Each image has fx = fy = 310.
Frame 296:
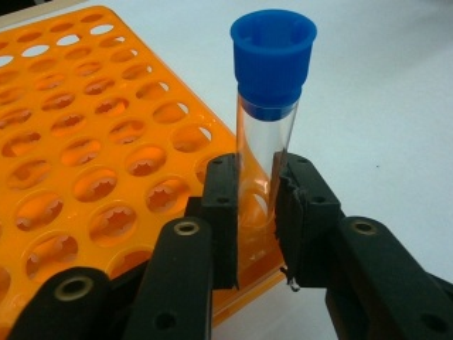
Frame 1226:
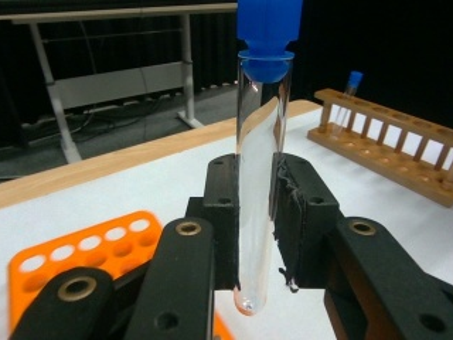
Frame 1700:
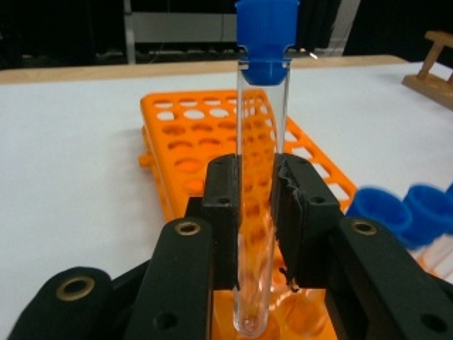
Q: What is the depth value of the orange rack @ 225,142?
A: 0.234 m
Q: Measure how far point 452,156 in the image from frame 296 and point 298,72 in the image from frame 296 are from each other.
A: 0.180 m
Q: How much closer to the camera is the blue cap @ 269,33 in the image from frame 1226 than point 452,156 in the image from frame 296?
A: 0.118 m
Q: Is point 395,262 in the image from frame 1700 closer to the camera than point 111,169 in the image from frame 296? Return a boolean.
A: True
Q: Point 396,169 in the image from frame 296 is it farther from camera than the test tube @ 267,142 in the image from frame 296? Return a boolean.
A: True
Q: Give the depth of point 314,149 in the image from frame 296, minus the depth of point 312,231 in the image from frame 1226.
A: 0.118 m
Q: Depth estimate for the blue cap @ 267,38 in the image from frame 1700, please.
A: 0.070 m
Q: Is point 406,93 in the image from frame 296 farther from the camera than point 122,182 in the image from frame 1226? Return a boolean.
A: False
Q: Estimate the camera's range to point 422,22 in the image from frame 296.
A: 0.287 m
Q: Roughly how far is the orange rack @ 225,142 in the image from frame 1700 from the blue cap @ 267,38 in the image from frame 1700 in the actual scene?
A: 0.164 m
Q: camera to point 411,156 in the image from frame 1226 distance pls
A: 0.471 m
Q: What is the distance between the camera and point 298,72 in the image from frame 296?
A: 0.053 m
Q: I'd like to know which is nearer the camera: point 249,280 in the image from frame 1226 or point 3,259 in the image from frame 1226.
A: Point 249,280 in the image from frame 1226
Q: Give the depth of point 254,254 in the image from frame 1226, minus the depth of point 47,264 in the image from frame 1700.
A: -0.100 m
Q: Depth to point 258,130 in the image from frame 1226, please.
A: 0.075 m
